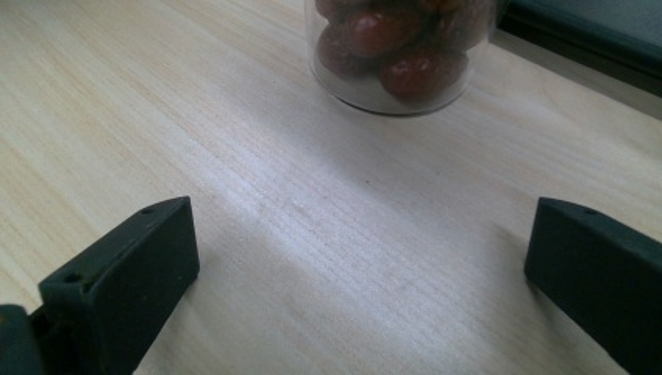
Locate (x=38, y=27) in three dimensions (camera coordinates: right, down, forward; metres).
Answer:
(-0.124, -0.068, 0.144)

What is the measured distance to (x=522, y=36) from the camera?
0.139m

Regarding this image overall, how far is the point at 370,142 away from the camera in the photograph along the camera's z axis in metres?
0.116

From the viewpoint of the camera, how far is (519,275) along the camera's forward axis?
96 millimetres

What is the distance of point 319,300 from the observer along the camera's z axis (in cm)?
9.3

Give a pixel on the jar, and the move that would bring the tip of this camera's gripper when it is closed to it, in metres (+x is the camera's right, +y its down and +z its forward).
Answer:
[402, 50], offset (0.012, -0.047, -0.013)

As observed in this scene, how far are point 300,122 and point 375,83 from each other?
0.096 feet

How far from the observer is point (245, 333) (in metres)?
0.089

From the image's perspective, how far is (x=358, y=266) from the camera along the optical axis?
0.097 m

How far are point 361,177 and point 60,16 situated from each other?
0.495 ft

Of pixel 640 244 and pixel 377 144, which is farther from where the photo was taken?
pixel 377 144

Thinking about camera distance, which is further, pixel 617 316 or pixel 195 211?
pixel 195 211

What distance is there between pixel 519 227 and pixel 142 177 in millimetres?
120

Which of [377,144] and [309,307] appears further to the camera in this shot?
[377,144]

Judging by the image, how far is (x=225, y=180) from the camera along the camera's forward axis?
110 millimetres

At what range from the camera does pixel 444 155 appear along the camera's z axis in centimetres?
11.4

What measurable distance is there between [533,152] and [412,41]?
0.057m

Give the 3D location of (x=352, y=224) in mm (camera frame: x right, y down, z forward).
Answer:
(7, 11, 103)
